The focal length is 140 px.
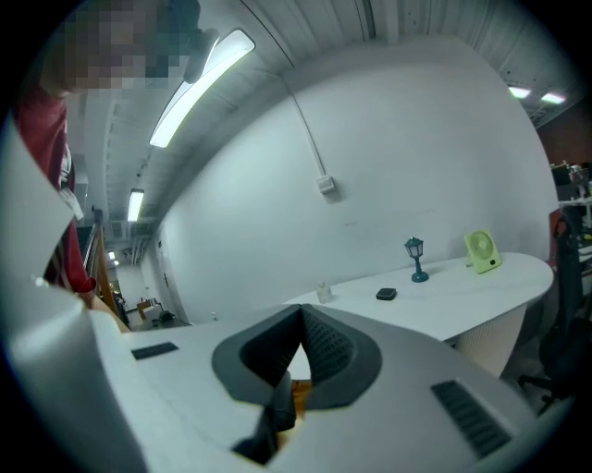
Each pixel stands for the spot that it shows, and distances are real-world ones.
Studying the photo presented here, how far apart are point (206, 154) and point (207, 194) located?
1.716ft

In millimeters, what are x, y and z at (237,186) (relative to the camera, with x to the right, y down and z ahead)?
(-549, -435, 1141)

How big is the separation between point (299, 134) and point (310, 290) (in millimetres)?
1103

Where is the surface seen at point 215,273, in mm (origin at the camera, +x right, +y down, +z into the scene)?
(-941, 435, 1395)

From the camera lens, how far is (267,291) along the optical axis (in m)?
1.080

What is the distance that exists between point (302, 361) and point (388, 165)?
954 mm

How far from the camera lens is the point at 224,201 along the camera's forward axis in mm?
1231

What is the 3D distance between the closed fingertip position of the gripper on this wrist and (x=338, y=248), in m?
0.757

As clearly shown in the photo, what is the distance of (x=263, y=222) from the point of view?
3.413 ft

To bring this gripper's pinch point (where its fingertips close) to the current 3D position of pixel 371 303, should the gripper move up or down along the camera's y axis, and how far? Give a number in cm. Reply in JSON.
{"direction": "down", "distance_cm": 21.8}

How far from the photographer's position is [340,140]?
0.758 meters

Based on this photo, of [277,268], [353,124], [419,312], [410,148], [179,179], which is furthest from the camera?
[179,179]

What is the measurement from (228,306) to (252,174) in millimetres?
1374

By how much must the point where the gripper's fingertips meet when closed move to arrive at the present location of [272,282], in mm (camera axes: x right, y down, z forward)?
(-202, 317, 943)

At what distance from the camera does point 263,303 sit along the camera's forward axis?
1.118 m

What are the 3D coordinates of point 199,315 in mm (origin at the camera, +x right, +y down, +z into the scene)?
(-1605, 1296, 1778)

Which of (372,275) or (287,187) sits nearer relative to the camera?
(372,275)

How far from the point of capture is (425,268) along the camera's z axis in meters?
0.563

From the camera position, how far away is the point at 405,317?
0.328 meters

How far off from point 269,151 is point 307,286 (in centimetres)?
105.4

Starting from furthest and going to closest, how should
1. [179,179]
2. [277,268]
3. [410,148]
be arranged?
[179,179] → [277,268] → [410,148]

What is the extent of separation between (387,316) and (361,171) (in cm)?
73.4

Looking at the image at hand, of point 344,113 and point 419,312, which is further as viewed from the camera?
point 344,113

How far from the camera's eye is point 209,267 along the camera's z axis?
1.439 metres

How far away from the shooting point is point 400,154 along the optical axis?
2.044ft

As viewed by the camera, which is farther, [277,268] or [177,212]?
[177,212]

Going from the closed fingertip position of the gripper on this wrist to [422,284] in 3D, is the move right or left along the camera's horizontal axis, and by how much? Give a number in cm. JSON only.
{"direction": "right", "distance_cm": 52.2}
